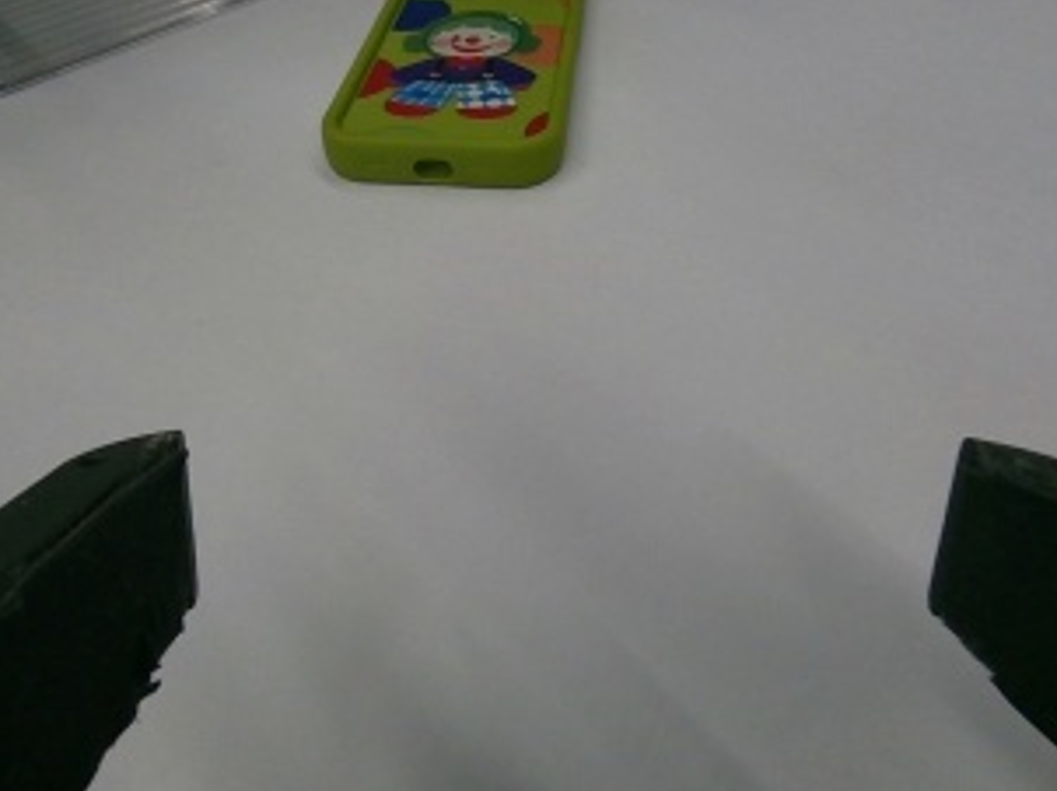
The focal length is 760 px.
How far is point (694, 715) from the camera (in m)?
0.131
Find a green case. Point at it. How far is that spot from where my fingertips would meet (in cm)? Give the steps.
Where the fingertips would meet: at (547, 443), depth ≈ 11.2 cm
Green case: at (446, 113), depth ≈ 24.0 cm
Ahead = object depth − fingertip depth = 24.0 − 11.2 = 12.8 cm
Right of the fingertips ≈ -2.2 cm
Down from the fingertips ≈ -9.6 cm
Distance = √(ahead² + right² + down²) = √(12.8² + (-2.2)² + (-9.6)²) = 16.2 cm
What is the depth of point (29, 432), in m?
0.181
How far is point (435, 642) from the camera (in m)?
0.142
